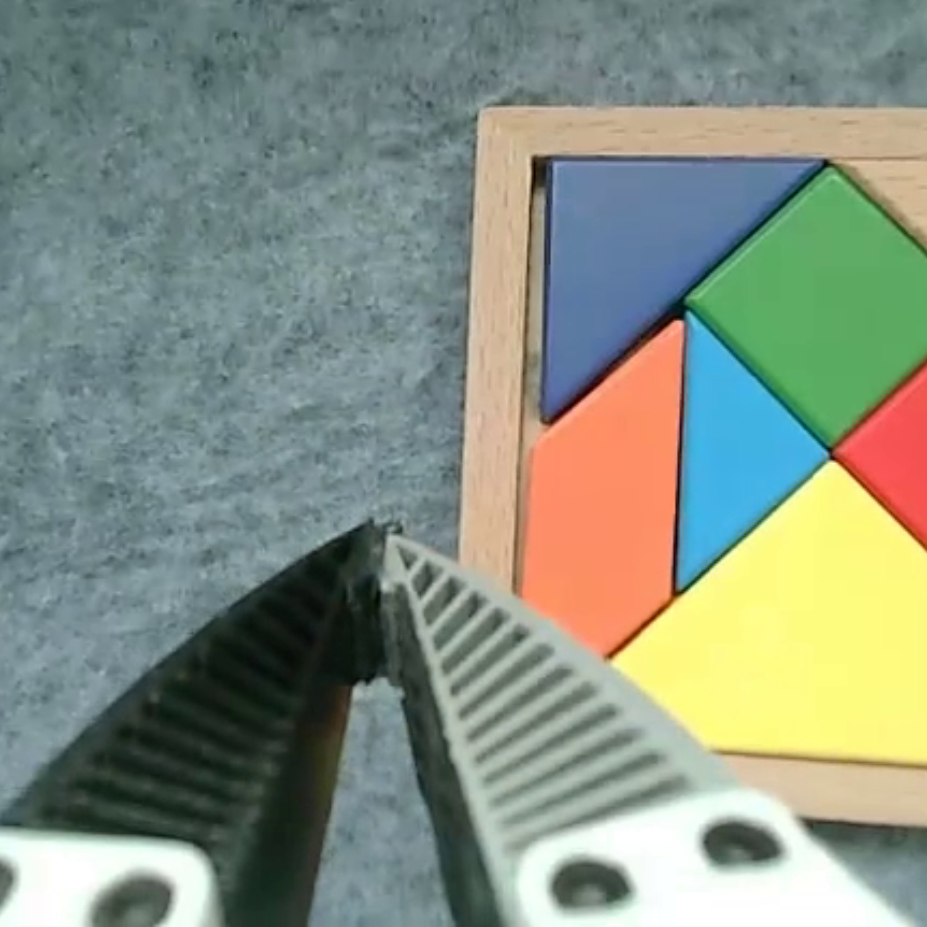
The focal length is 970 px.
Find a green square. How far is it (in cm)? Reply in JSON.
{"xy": [829, 302], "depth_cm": 16.6}
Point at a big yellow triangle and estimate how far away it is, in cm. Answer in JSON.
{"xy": [824, 642], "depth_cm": 16.0}
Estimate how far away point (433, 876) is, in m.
0.171
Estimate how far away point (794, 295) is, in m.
0.167
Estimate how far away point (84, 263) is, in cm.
19.2
